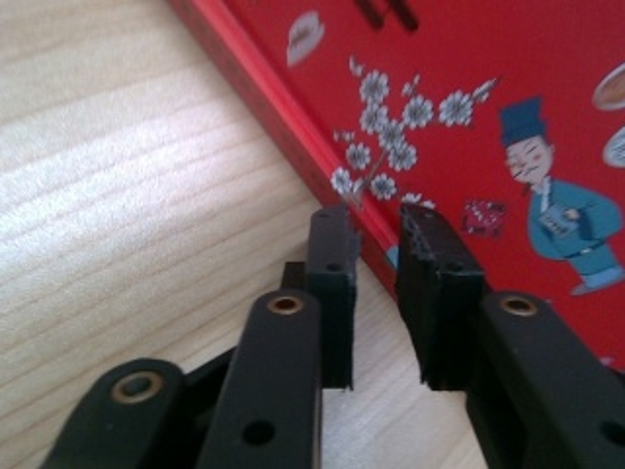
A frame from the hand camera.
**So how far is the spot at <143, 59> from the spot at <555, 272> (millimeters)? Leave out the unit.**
109

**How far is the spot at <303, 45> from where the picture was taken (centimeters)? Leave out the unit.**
9.4

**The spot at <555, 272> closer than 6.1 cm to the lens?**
No.

